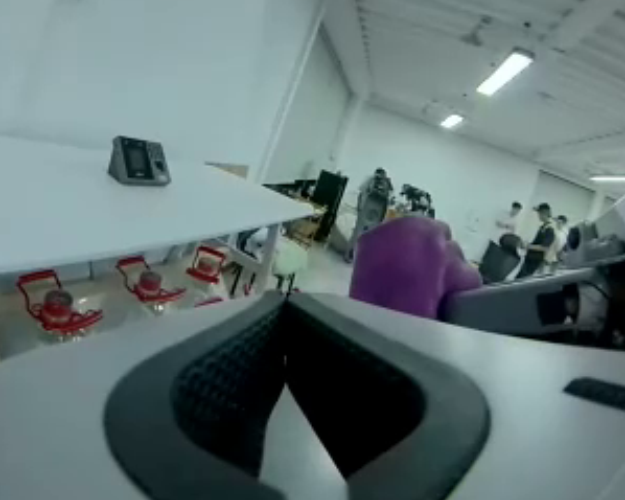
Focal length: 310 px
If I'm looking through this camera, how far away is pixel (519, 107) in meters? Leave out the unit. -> 3.97
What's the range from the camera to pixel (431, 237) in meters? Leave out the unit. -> 0.22
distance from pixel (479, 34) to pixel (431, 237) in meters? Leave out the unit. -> 2.75
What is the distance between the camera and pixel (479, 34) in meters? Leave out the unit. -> 2.00
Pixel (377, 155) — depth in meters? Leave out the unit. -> 5.55
